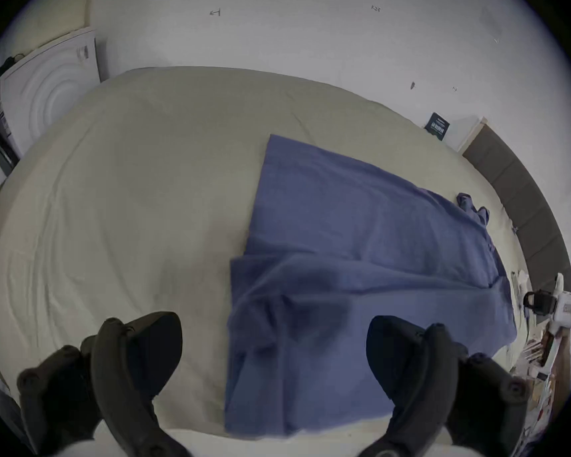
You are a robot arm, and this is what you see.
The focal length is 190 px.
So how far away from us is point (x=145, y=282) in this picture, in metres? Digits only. 0.125
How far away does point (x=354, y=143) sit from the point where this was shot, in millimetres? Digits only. 330
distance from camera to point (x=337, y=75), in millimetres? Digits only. 663
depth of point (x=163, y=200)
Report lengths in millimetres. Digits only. 169
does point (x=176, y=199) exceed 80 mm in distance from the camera yes
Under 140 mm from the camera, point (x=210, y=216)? no
